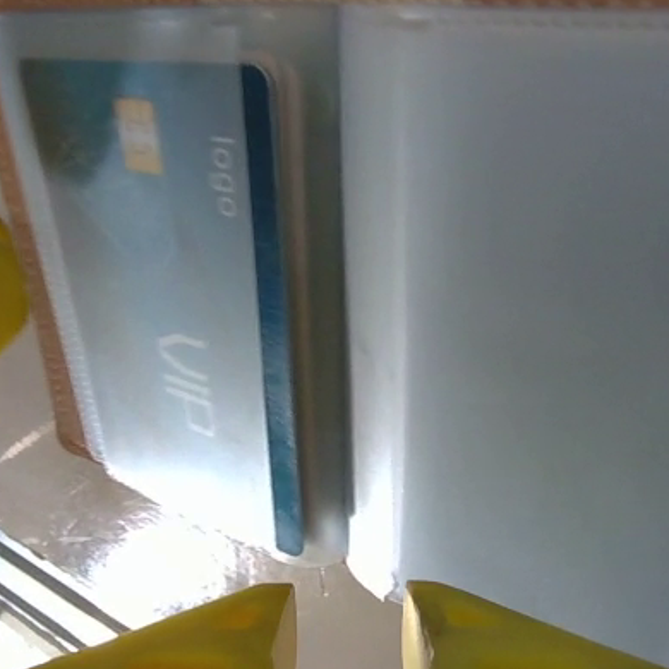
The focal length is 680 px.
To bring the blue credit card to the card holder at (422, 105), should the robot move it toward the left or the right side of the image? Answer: Right.
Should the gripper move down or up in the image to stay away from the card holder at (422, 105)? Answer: Down.
